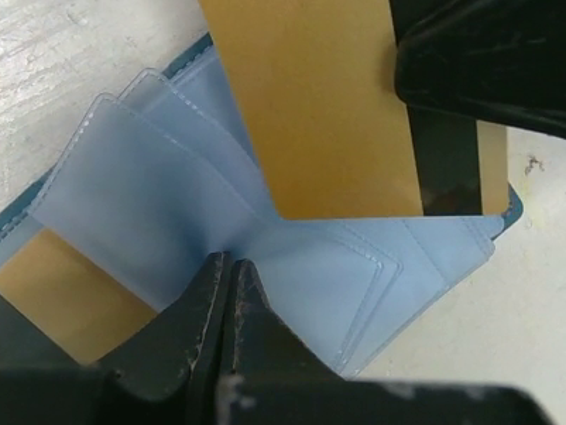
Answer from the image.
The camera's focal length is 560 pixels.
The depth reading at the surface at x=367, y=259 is 16.2 centimetres.
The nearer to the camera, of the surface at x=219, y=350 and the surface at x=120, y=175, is the surface at x=219, y=350.
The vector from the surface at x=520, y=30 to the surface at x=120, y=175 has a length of 9.0 centimetres.
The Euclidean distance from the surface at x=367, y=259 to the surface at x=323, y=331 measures 2.4 centimetres.
